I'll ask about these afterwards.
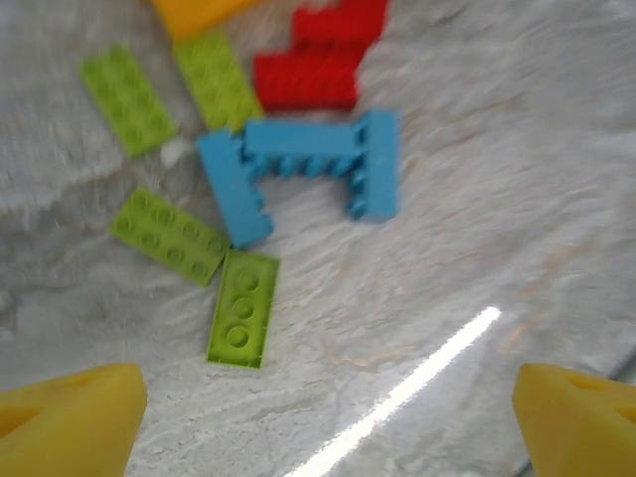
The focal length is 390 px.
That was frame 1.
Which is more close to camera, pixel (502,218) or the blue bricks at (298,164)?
The blue bricks at (298,164).

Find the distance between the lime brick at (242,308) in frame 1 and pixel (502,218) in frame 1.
0.184 m.

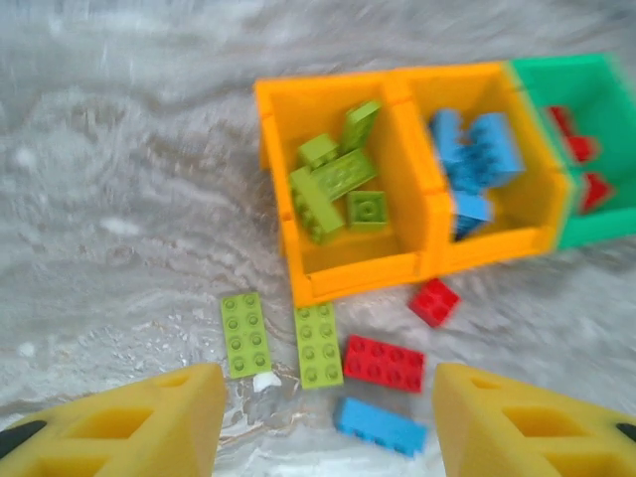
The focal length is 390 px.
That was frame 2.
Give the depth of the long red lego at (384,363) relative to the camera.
0.306 m.

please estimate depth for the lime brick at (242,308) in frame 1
0.223 m.

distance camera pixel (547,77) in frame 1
0.290 m.

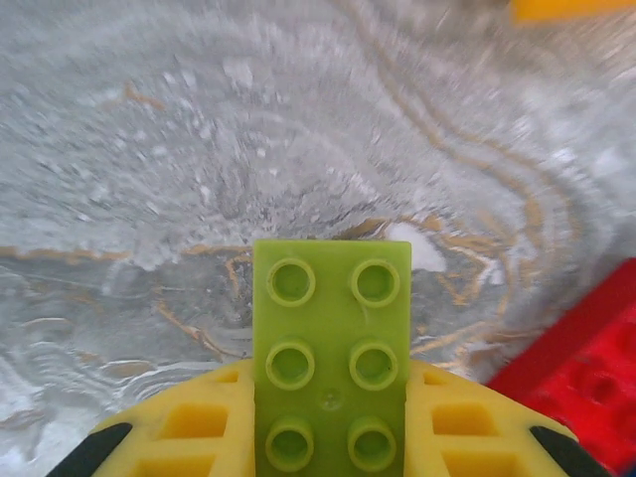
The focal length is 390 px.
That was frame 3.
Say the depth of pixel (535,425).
0.062 m.

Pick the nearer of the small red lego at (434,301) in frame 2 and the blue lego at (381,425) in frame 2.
The blue lego.

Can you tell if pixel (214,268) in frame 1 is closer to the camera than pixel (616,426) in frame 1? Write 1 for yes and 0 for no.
0

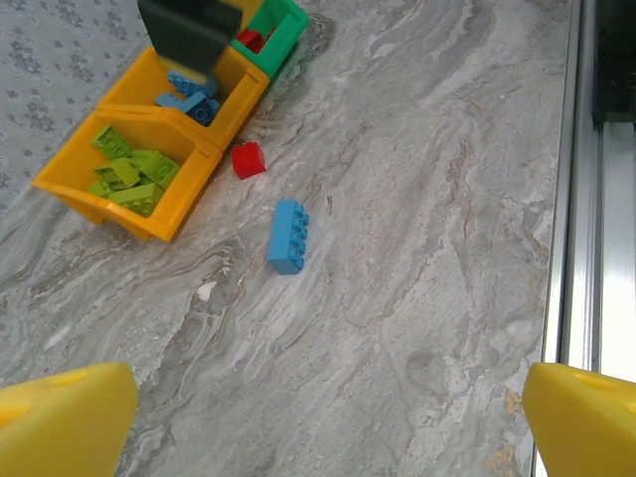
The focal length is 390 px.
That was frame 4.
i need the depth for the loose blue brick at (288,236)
0.347 m.

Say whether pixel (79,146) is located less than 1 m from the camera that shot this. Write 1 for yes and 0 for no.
1

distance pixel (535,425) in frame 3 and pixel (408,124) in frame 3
0.087 m.

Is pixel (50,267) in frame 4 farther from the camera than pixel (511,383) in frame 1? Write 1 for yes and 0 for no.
1

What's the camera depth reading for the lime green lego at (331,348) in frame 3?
0.075 m.

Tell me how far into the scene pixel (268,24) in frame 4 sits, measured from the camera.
0.554 m.

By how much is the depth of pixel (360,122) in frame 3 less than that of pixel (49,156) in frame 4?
0.515 m.

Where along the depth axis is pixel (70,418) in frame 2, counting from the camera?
0.064 m.

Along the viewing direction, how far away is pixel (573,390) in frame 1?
0.074 m.

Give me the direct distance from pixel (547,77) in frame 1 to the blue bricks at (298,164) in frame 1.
0.207 m.

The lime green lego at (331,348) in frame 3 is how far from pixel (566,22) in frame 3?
0.122 m.

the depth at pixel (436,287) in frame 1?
0.254 m.

